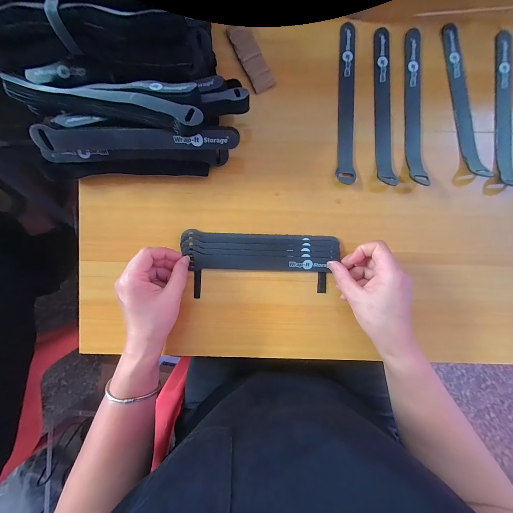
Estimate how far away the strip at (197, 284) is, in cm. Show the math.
Edges: (197, 270), (197, 299)
True span ≈ 3.7 cm
Apparent span = 299 - 270 = 29 px
Focal length ≈ 230 px
Distance from the camera = focal length × true span / apparent span = 230 × 3.7 / 29 = 29.3 cm
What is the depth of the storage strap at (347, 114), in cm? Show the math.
Edges: (346, 22), (346, 185)
True span ≈ 21.3 cm
Apparent span = 185 - 22 = 163 px
Distance from the camera = focal length × true span / apparent span = 230 × 21.3 / 163 = 30.1 cm
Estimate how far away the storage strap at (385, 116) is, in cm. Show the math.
Edges: (378, 28), (388, 185)
True span ≈ 20.1 cm
Apparent span = √((388 - 378)² + (185 - 28)²) = 157 px
Distance from the camera = focal length × true span / apparent span = 230 × 20.1 / 157 = 29.4 cm
